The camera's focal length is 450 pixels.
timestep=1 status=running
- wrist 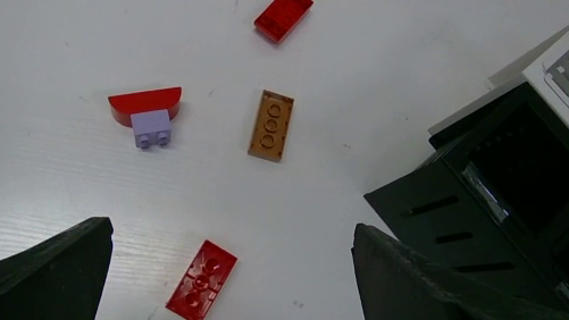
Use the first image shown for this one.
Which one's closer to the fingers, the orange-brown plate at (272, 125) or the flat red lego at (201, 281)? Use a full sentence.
Out of the orange-brown plate at (272, 125) and the flat red lego at (201, 281), the TCP is closer to the flat red lego.
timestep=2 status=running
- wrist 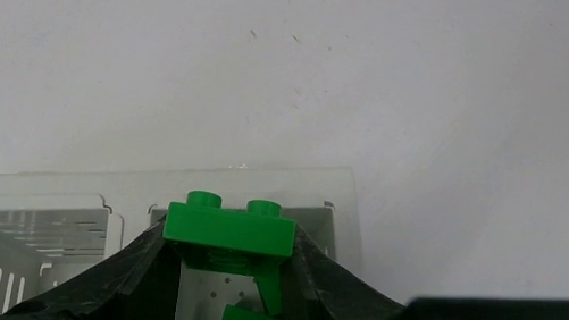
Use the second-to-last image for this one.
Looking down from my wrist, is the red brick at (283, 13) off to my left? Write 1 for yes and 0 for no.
0
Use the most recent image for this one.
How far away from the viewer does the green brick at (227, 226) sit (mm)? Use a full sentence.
The z-distance from the camera to the green brick at (227, 226) is 112 mm.
